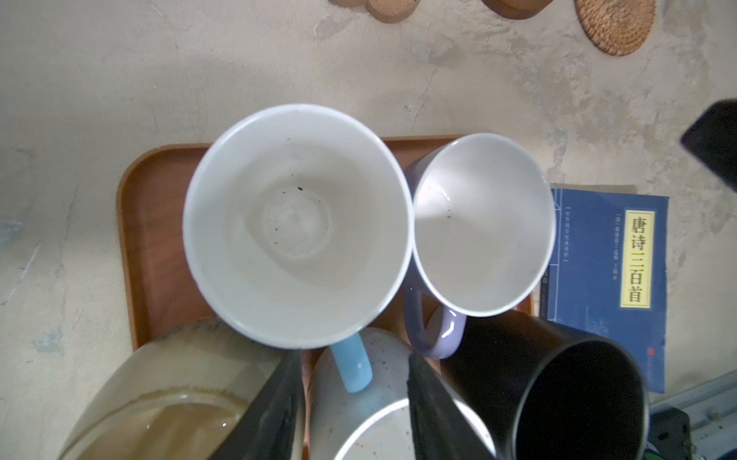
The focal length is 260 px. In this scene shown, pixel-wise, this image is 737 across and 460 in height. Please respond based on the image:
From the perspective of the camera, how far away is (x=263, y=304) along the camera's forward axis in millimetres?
105

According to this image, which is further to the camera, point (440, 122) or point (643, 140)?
point (643, 140)

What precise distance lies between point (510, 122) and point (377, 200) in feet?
0.660

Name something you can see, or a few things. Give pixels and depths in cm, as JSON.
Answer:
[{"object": "lavender cup", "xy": [483, 222], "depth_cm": 17.7}, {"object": "light blue cup", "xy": [296, 222], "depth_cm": 18.3}]

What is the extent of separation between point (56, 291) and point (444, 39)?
335 mm

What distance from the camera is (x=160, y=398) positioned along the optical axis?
0.096 m

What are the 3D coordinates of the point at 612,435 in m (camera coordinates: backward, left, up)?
(-0.144, -0.144, -0.111)

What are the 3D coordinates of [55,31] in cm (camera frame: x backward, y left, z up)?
(-16.2, 18.8, 11.3)

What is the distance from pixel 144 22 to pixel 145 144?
7.7 cm

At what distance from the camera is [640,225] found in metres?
0.257

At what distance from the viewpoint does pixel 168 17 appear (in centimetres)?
17.6

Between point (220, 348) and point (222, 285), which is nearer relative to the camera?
point (222, 285)

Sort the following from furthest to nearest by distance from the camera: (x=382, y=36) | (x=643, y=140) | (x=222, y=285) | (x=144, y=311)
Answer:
1. (x=643, y=140)
2. (x=382, y=36)
3. (x=144, y=311)
4. (x=222, y=285)

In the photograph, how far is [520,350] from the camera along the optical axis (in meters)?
0.138

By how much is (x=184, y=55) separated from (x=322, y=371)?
22.0 centimetres

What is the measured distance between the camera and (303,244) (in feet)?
0.601

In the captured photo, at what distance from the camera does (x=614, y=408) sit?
145 millimetres

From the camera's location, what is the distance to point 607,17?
0.261 metres
